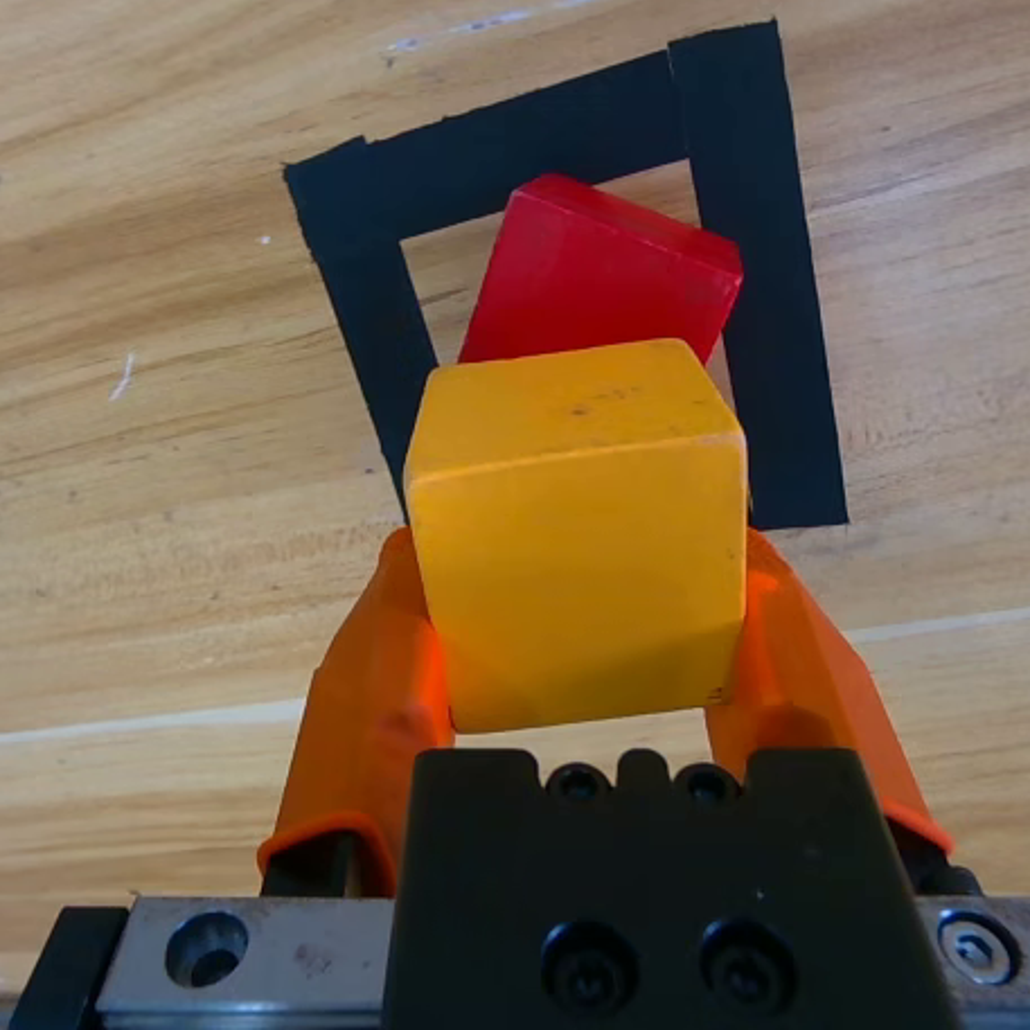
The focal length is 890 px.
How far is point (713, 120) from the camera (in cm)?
16.8
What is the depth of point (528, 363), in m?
0.133
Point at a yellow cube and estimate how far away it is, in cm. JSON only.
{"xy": [575, 524], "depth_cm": 11.2}
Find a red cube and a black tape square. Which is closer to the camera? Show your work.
Red cube: pixel (598, 285), depth ≈ 14.5 cm
Black tape square: pixel (343, 217), depth ≈ 18.8 cm
Compare the depths: 14.5 < 18.8
Closer to the camera: red cube
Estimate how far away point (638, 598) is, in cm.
11.8
